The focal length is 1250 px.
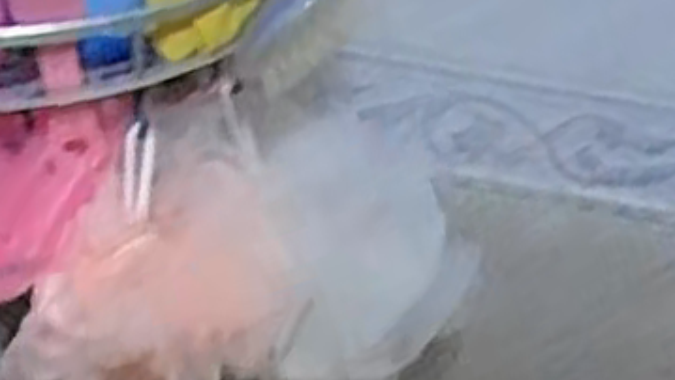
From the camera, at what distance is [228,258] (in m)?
0.633

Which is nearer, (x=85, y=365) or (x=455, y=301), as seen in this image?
(x=85, y=365)

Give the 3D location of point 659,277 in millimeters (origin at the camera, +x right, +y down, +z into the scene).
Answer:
(207, 56, 801)

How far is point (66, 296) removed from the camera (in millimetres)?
604

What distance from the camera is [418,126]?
71.6 cm

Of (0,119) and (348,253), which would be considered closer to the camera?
(0,119)

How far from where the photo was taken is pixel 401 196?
668 mm

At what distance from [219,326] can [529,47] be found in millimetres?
224

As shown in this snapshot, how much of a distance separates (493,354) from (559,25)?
0.955 ft

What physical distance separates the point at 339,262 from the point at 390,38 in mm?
120

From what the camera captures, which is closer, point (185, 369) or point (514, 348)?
point (185, 369)

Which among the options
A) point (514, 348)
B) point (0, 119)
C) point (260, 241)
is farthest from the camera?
point (514, 348)

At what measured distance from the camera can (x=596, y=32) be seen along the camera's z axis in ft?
2.231

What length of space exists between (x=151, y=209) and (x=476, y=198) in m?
0.231

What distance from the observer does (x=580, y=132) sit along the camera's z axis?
2.385ft

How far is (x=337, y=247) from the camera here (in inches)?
25.79

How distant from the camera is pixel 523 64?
2.253 ft

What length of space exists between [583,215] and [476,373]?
0.581 feet

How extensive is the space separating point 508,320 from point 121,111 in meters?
0.361

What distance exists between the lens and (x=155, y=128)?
0.624 meters

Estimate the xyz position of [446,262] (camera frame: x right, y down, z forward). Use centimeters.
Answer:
(6.0, 4.0, 68.3)

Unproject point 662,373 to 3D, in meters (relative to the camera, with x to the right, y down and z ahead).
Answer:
(0.224, 0.126, 0.856)

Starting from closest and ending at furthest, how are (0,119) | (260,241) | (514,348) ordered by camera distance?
(0,119), (260,241), (514,348)
